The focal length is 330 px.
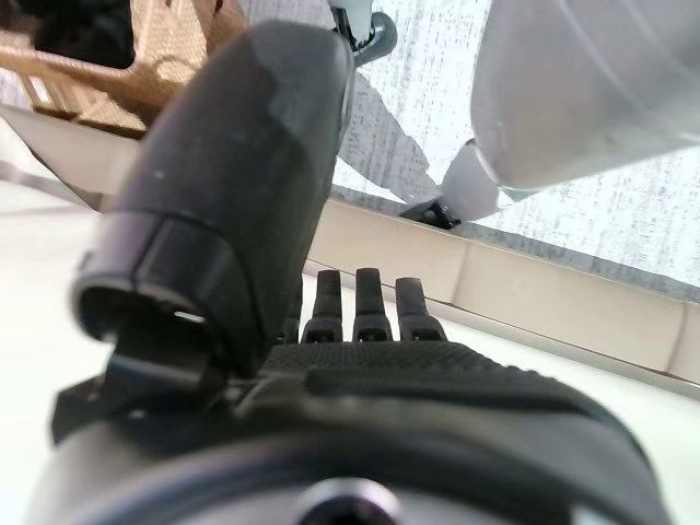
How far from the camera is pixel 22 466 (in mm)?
224

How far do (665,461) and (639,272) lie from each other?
19.25 inches

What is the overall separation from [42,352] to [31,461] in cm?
7.3

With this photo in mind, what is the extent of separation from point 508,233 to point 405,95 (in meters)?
0.300

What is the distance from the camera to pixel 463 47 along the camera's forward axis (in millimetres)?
555

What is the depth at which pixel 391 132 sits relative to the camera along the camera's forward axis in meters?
0.590

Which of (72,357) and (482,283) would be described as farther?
(482,283)

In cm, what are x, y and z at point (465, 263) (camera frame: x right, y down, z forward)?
(17.5, 0.3, 41.0)

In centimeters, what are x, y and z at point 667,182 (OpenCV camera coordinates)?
(56.7, -12.9, 53.9)

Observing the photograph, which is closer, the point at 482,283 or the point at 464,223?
the point at 482,283

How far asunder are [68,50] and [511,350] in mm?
636

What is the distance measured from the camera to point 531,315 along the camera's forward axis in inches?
15.24

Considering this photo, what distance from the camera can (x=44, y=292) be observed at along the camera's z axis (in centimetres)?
27.1

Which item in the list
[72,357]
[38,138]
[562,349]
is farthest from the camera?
[38,138]

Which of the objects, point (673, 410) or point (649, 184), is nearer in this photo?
point (673, 410)

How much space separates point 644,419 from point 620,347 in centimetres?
16.4

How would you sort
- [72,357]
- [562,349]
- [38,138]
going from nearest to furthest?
[72,357] < [562,349] < [38,138]

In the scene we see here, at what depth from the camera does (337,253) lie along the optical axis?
0.418 m

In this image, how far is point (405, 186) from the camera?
1.980 feet

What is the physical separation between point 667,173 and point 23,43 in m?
0.980

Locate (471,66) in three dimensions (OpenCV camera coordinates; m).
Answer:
(0.247, -0.324, 0.554)

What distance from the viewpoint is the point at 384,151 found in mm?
598

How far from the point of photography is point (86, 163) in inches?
18.34
